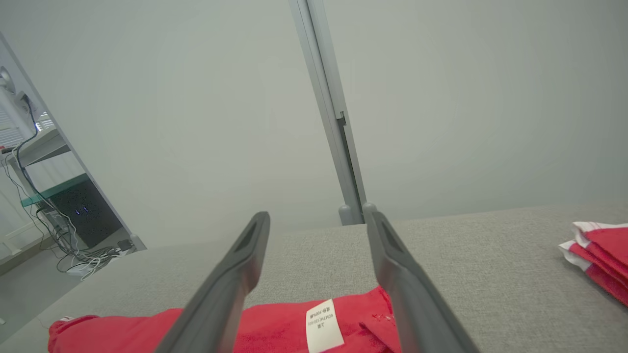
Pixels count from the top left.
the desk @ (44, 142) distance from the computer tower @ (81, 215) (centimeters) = 75.4
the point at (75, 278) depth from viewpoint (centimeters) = 127.1
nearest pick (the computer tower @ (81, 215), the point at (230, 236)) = point at (230, 236)
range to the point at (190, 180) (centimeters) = 79.1
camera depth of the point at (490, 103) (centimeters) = 48.6
